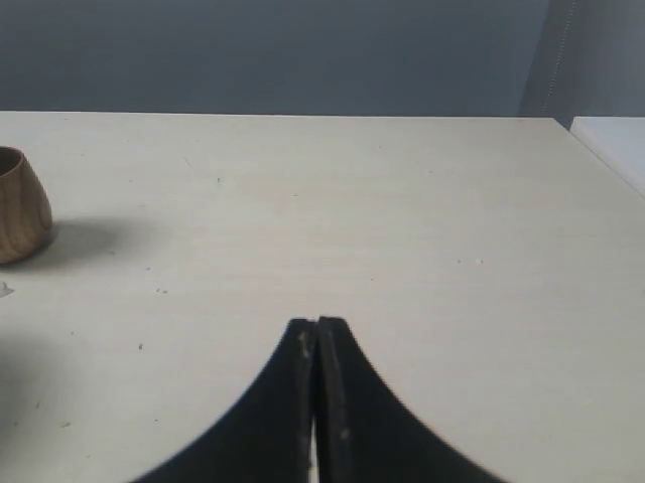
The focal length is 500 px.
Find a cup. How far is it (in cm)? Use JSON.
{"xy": [25, 210], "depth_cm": 38.2}
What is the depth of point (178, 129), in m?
0.627
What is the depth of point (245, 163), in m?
0.557
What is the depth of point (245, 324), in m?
0.357
